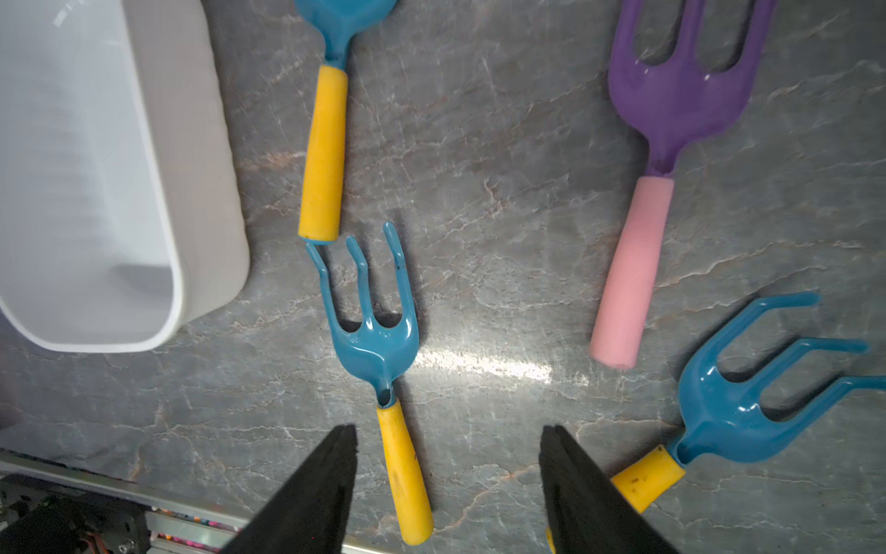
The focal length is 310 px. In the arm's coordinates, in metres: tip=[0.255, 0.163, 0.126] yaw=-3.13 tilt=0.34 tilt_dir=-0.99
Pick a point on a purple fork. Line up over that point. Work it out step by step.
Purple fork: pixel (681, 102)
Spot straight below the gripper: (479, 316)
Error right in the image ≈ 0.103 m
Error up in the image ≈ 0.119 m
Image right, in the arm's axes = (cos(yaw), sin(yaw)) = (cos(-3.13), sin(-3.13)) = (-1.000, -0.012)
Image up, in the arm's axes = (-sin(yaw), cos(yaw)) = (0.012, -1.000)
Move = error right × image right + error up × image up = 0.103 × (-1.000, -0.012) + 0.119 × (0.012, -1.000) = (-0.102, -0.120) m
Goal = tip + move = (0.255, 0.163) + (-0.102, -0.120) = (0.153, 0.043) m
Distance to move = √((-0.102)² + (-0.120)²) = 0.157 m
Lined up already (within 0.02 m)? 0.157 ≥ 0.02, so no
